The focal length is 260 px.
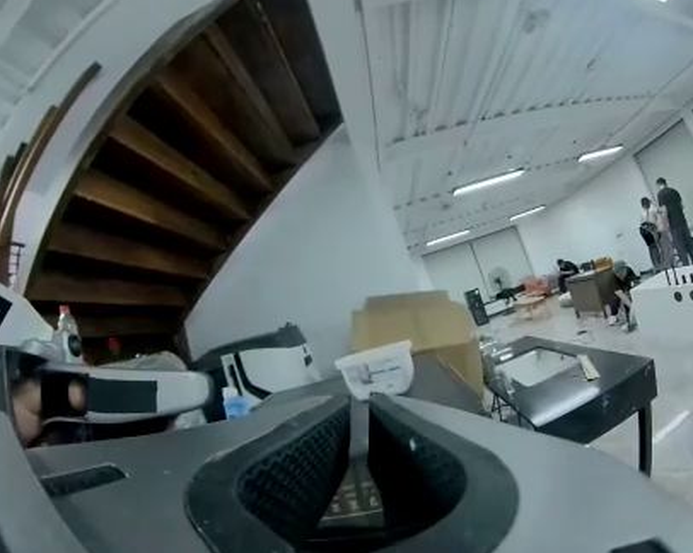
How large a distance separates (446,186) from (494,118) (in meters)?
1.67

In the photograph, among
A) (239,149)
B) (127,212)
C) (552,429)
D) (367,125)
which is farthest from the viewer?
(367,125)

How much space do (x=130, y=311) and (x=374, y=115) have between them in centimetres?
228.3

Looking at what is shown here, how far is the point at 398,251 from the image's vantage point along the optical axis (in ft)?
7.74

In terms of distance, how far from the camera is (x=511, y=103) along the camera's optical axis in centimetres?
214.6

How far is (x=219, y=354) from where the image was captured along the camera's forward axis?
1289mm

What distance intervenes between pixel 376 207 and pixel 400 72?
1.08 m

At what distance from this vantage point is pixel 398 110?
2052 millimetres

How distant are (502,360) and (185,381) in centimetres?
154.5

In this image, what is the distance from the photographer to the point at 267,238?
188.5 centimetres

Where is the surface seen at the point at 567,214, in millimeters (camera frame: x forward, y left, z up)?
(4466, -4788, 1336)

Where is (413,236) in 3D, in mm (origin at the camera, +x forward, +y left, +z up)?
(5508, -1481, 881)

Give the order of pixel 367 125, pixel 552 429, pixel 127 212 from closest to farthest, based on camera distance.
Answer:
pixel 552 429 < pixel 127 212 < pixel 367 125

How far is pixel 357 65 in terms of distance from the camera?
1250 millimetres

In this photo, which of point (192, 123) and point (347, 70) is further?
point (347, 70)

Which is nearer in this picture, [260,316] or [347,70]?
[347,70]

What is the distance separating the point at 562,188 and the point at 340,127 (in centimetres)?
505.9

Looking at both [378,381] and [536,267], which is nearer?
[378,381]

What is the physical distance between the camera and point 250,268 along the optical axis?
188.0cm

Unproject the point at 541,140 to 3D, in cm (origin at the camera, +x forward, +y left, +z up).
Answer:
(296.1, -286.7, 198.9)

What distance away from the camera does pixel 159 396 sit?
5.04 inches

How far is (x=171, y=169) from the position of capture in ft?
3.54

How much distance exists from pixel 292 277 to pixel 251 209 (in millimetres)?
612
